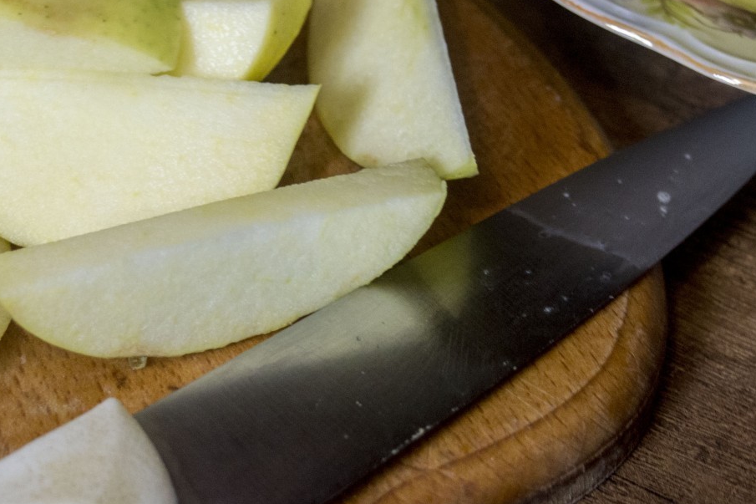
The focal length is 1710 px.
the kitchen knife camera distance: 27.8 cm
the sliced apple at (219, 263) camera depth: 26.9 cm
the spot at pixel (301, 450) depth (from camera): 25.9 cm
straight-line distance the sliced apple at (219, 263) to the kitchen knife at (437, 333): 3.8 cm
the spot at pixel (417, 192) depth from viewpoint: 27.9 cm
